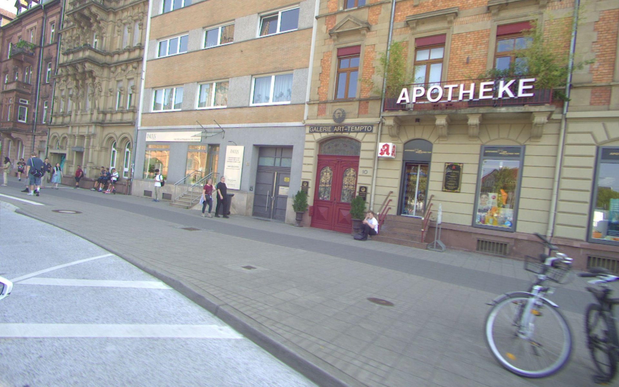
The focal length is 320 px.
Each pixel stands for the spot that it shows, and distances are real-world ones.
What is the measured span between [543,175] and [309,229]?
8.44m

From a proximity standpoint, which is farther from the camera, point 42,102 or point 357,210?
point 42,102

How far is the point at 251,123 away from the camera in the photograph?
1643 centimetres

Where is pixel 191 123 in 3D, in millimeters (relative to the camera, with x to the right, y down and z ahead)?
(-7063, -4493, 18769)

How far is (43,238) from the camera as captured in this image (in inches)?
257

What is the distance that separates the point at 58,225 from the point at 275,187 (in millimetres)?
9446

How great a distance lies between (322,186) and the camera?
15.6 meters

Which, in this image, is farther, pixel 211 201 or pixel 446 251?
pixel 211 201

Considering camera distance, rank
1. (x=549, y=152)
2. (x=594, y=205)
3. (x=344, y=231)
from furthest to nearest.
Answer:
(x=344, y=231) → (x=549, y=152) → (x=594, y=205)

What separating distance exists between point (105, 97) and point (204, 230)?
20.0m

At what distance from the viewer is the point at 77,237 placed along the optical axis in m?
6.80

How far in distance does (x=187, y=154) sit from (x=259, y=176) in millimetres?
5316

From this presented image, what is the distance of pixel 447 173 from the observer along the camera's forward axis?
37.4 feet

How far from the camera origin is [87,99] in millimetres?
24317

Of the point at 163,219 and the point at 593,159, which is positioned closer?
the point at 593,159

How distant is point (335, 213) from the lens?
548 inches

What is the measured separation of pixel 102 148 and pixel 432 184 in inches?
923

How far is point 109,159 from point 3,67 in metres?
25.0

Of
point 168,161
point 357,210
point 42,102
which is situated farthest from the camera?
point 42,102

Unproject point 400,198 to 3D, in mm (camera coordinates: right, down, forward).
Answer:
(3494, -131, 12465)

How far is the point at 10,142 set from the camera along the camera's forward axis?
3231 cm

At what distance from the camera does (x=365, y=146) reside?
13.0 meters

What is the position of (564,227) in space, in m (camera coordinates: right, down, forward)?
(7.66, 0.74, 9.60)
